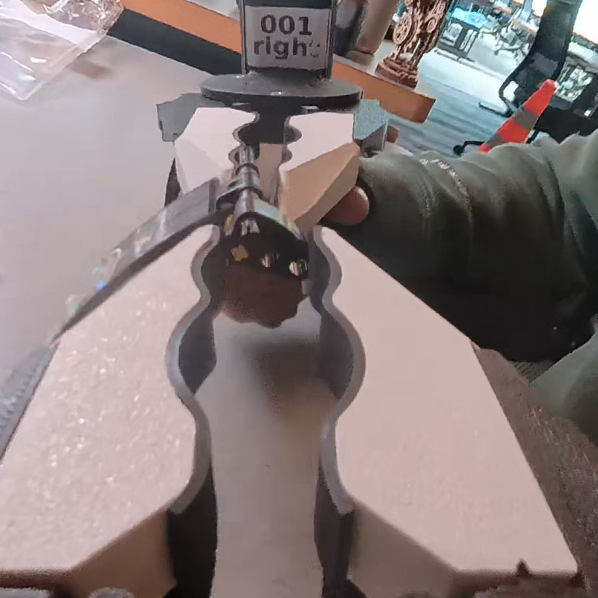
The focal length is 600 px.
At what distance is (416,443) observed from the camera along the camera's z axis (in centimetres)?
8.0

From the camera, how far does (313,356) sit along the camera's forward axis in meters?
0.340

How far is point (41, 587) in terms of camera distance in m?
0.062

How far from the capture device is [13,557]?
2.50 inches

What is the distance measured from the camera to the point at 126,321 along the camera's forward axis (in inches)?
3.92

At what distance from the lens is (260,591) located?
217mm

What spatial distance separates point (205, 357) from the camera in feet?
0.369
